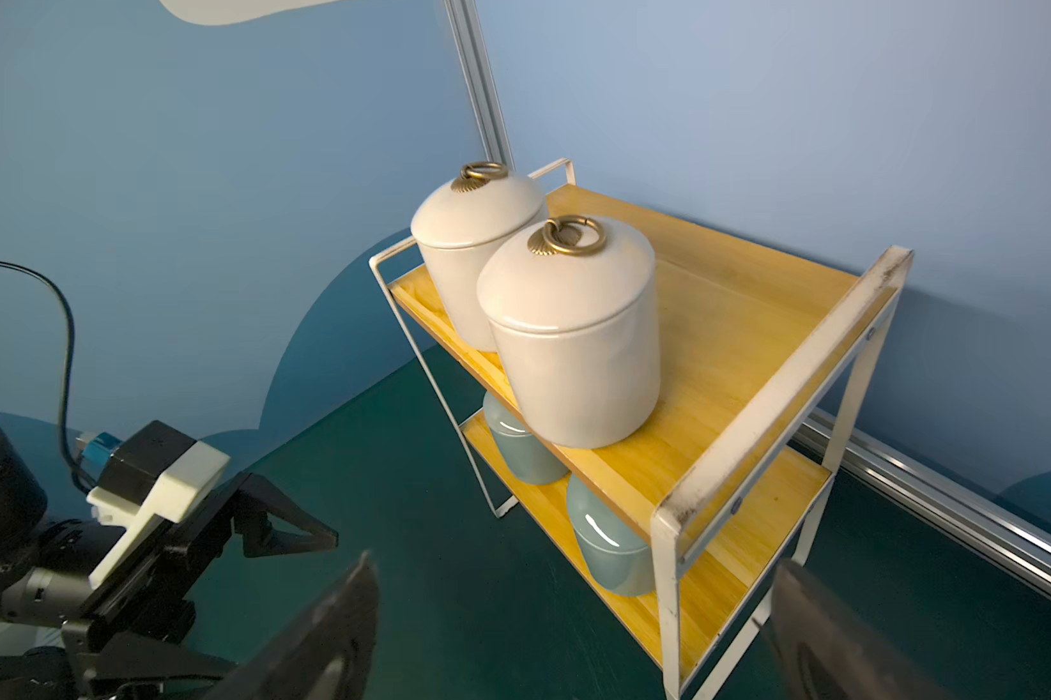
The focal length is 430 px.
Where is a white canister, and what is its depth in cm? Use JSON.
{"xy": [568, 281], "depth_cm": 15.7}
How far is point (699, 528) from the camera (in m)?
0.162
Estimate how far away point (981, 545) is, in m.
0.384
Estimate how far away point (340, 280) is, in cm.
68.4
